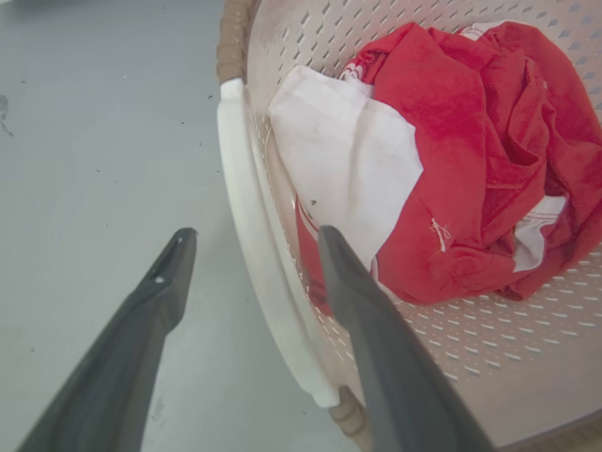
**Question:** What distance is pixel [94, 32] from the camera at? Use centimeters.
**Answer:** about 26.3 centimeters

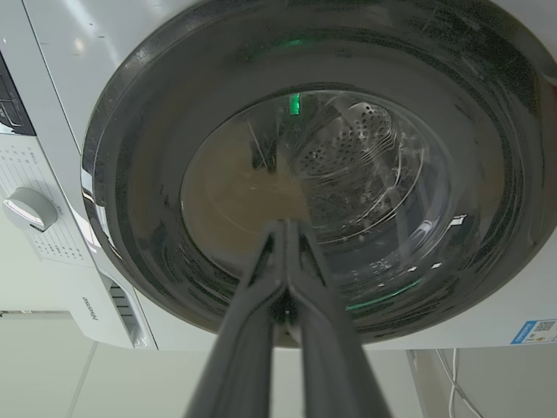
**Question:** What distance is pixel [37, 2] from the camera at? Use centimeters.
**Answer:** about 30.7 centimeters

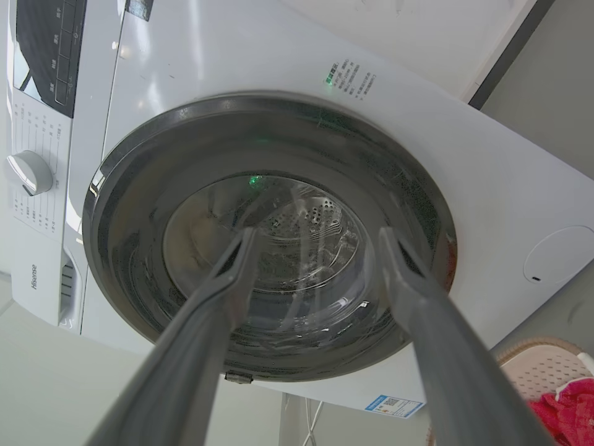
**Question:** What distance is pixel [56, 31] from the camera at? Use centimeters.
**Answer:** about 33.9 centimeters

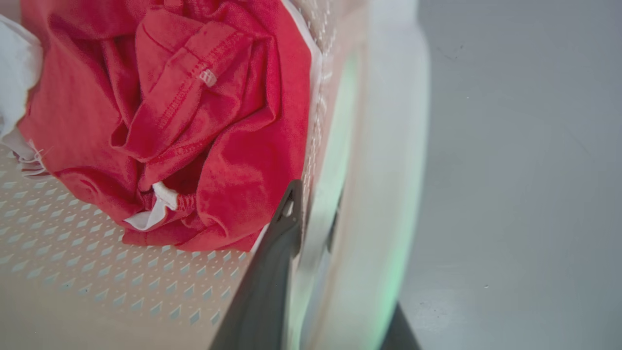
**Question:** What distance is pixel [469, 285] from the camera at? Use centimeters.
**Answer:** about 25.0 centimeters

